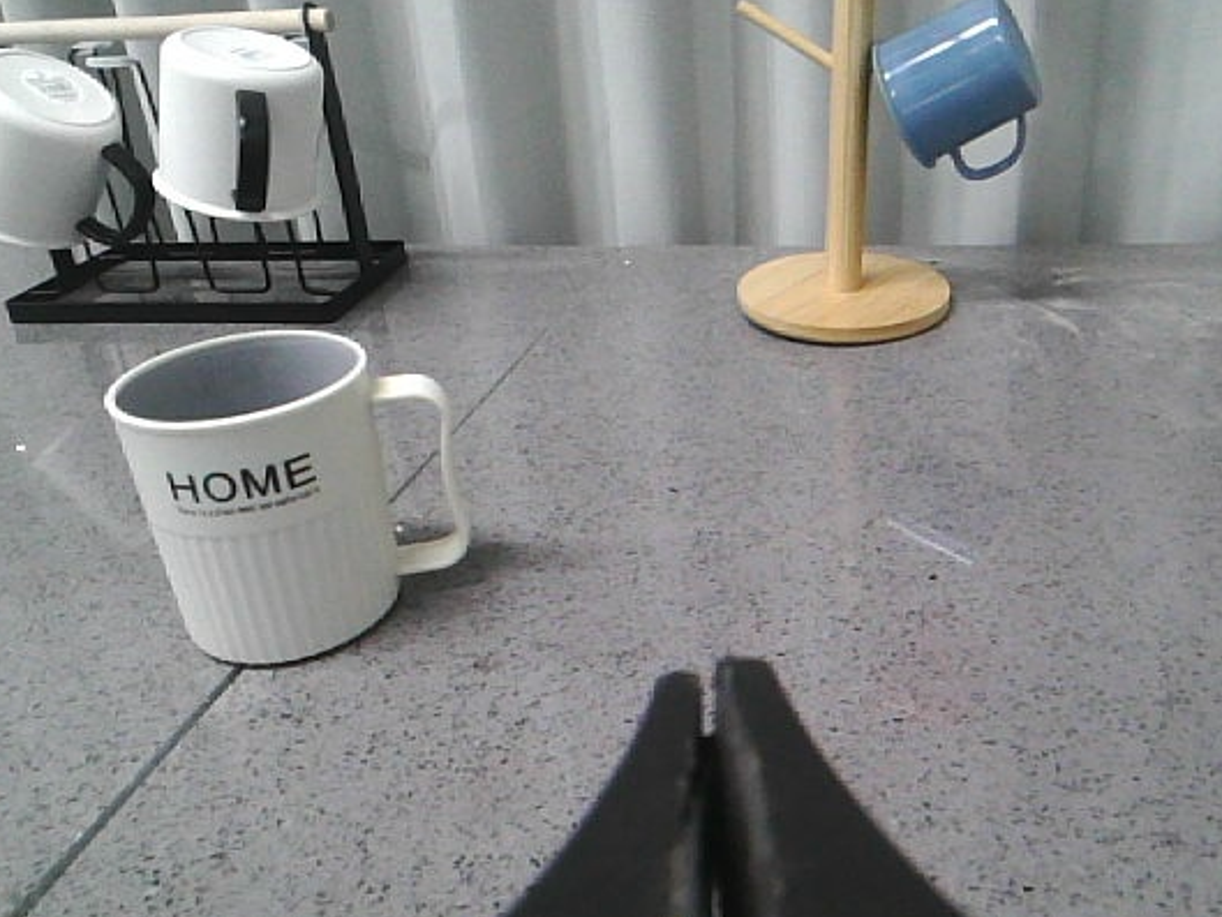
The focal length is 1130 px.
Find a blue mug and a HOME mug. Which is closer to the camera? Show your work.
Blue mug: at (959, 77), depth ~ 58.4 cm
HOME mug: at (246, 430), depth ~ 35.2 cm
Depths: 35.2 < 58.4
Closer: HOME mug
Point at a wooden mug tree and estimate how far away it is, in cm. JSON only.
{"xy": [837, 296], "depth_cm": 66.9}
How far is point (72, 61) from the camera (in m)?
0.709
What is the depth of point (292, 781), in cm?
34.6
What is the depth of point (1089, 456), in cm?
50.3
